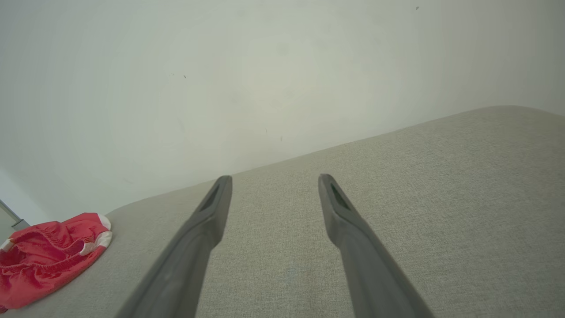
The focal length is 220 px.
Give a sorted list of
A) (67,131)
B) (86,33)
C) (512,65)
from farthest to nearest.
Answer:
1. (67,131)
2. (86,33)
3. (512,65)

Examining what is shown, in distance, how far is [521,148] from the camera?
26.3 cm

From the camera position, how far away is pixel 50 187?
829 millimetres

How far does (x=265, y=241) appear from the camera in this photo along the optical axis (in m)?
0.28

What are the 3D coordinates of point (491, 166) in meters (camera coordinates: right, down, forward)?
(0.251, -0.010, 0.253)

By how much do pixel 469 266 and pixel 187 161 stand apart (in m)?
0.70

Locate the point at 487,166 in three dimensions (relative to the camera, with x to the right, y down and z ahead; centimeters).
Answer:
(24.8, -1.0, 25.5)

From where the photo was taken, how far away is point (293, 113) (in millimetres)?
579

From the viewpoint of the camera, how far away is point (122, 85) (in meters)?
0.60

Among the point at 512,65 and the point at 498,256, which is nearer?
the point at 498,256

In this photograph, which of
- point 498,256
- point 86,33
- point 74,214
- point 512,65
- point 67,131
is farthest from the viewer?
point 74,214

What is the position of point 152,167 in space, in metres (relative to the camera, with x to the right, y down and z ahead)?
(-0.436, -0.025, 0.716)

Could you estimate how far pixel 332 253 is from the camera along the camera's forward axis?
229 millimetres

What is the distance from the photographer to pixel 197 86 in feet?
1.89

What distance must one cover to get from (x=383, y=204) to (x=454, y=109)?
443mm

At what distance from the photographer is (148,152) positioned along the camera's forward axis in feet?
2.27

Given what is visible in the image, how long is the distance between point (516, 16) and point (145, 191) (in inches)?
43.95

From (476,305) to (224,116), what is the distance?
608mm

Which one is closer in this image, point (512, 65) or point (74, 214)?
point (512, 65)

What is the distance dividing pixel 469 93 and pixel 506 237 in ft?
1.55

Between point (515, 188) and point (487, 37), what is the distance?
43.4 cm

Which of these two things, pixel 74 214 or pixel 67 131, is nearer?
pixel 67 131

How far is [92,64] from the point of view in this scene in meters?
0.58
